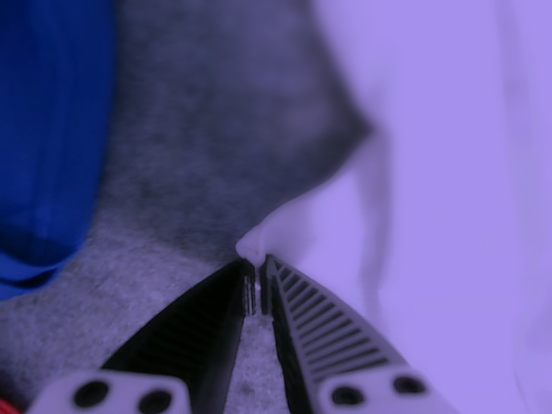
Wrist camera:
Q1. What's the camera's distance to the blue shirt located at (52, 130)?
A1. 10.1 cm

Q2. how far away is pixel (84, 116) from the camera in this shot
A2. 9.9 cm

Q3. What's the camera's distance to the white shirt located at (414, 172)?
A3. 11.1 cm

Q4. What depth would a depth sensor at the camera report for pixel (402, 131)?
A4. 10.7 cm

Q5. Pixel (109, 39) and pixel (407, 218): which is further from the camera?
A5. Pixel (407, 218)

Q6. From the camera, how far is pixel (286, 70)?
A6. 9.9 cm

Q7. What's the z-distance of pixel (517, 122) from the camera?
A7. 10.9 cm

